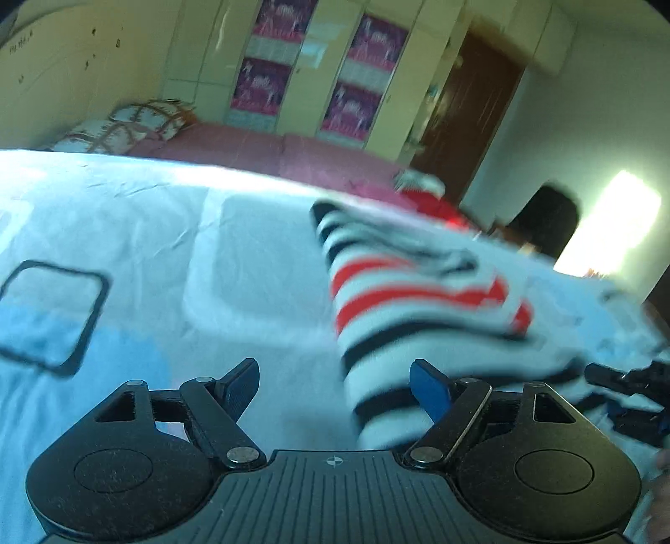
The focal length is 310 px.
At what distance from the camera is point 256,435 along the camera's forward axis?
0.17 m

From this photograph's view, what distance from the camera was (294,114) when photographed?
2.28m

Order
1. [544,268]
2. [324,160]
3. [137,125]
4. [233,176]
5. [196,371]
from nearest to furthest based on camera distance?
[196,371]
[233,176]
[544,268]
[137,125]
[324,160]

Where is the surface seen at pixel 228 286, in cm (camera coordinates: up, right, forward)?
(0.3, -8.9, 25.2)

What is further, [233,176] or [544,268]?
[544,268]

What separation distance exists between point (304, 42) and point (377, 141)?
1.10 m

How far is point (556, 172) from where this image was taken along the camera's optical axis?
7.780 ft

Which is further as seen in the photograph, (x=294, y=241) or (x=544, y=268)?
(x=544, y=268)

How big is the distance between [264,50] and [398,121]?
4.278 feet

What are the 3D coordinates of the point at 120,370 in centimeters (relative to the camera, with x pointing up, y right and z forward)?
(-5.0, -13.5, 15.9)

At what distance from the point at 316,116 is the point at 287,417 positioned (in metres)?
2.62

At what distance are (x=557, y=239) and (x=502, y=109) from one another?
5.655 feet

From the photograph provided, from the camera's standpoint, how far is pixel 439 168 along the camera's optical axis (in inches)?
130.03

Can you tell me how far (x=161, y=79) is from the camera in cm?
178.1

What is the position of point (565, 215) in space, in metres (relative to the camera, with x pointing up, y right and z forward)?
(0.665, 2.043, 2.207)

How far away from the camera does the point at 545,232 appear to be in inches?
91.26

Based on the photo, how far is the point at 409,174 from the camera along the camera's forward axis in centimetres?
164.9

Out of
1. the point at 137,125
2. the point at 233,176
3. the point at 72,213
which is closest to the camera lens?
the point at 72,213

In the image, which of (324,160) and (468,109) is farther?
(468,109)

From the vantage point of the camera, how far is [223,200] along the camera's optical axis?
1.185 feet

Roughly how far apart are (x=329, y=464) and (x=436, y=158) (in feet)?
12.08

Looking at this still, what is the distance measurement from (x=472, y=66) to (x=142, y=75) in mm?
3061

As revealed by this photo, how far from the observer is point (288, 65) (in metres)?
1.99
